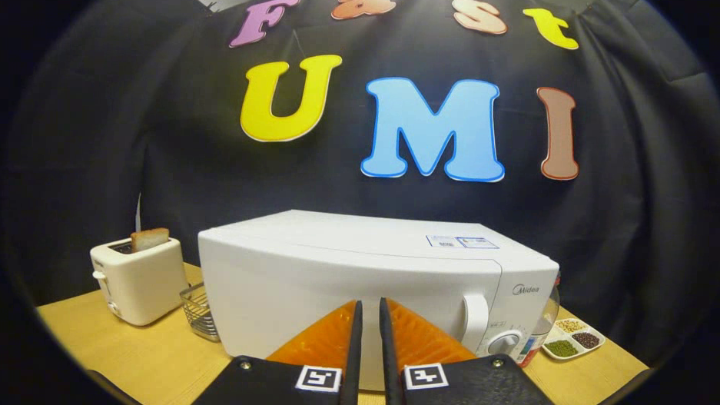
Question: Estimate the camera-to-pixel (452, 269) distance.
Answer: ~196 mm

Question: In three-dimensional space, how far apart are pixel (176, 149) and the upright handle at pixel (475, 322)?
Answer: ~931 mm

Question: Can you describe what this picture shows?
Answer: A gripper with two orange fingers faces a white microwave on a wooden table, with a toaster to the left, a divided dish of beans and grains to the right, and colourful letters on a black cloth behind.

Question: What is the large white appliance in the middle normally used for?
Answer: Heating up food

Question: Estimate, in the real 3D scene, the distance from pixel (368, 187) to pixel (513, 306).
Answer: ~432 mm

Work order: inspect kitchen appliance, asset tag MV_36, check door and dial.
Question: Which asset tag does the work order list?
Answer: The work order lists asset tag MV_36.

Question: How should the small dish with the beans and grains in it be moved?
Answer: Keep it level and move it slowly so that nothing spills out of its compartments.

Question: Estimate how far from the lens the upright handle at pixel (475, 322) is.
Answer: ~169 mm

